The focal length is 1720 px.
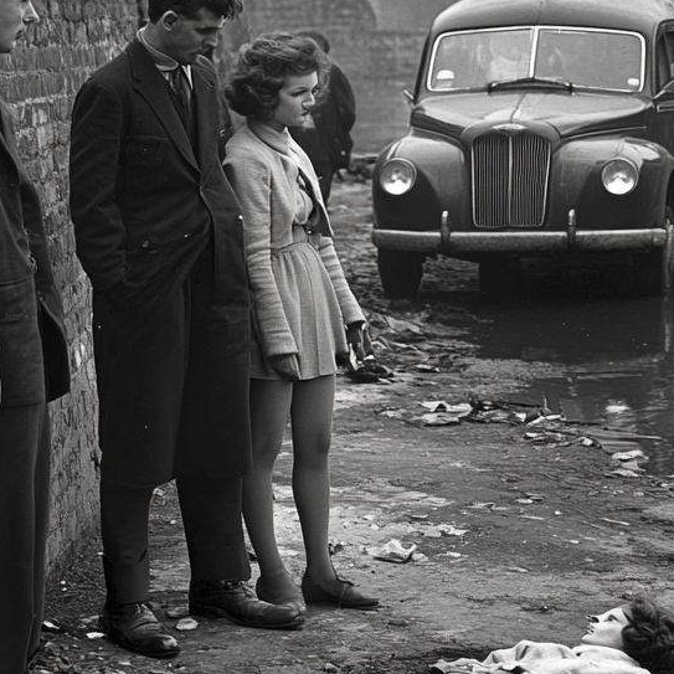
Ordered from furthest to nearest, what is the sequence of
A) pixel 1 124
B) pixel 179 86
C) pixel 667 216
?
pixel 667 216 → pixel 179 86 → pixel 1 124

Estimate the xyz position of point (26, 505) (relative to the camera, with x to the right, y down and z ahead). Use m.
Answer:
(-0.73, 0.40, 4.11)

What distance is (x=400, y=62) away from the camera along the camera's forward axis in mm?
60398

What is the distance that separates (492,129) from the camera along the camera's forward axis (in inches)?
499

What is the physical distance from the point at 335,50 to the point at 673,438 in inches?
2093

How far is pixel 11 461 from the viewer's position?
13.4 ft

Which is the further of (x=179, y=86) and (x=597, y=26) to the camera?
(x=597, y=26)

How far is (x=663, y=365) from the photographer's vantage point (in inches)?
406

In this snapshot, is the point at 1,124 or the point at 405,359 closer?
the point at 1,124

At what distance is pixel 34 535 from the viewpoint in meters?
4.18

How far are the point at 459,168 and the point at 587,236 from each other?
1.12 m

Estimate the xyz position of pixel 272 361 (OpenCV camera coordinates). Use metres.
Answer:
(-0.19, 0.07, 5.17)

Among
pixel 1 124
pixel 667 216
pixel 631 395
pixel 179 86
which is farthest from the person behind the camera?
pixel 667 216

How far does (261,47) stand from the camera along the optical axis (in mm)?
5080

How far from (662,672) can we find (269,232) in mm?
1736

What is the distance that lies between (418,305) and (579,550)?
6694mm

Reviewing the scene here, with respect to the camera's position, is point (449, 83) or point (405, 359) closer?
point (405, 359)

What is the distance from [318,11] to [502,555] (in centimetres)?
5453

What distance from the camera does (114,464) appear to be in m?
4.97

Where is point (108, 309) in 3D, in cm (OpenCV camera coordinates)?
(-64, -8, 492)

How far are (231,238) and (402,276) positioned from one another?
8.30 metres

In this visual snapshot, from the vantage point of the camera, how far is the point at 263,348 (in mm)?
5180

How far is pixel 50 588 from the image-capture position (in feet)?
18.0
